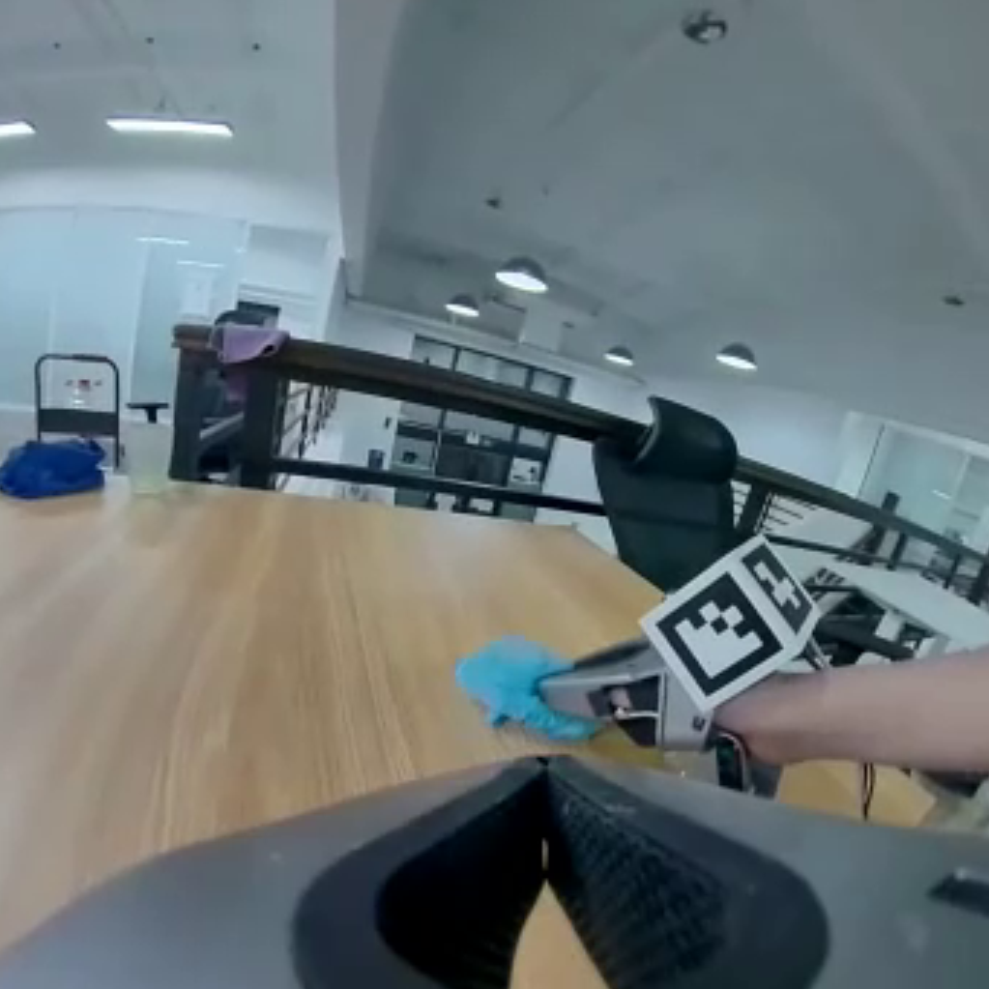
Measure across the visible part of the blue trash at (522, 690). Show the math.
Physical size ~ 8.6 cm
Edges: (499, 643), (545, 736)
Size in pixels = sqrt((545 - 499)**2 + (736 - 643)**2) = 104 px
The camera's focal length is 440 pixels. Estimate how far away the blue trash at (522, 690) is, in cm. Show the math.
Depth = focal length * physical size / size in pixels = 440 * 8.6 / 104 = 36.4 cm
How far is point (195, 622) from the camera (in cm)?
34.0
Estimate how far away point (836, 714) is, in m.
0.219
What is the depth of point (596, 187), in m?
3.639
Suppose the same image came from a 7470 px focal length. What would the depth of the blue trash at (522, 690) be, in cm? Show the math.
Depth = focal length * physical size / size in pixels = 7470 * 8.6 / 104 = 617.7 cm
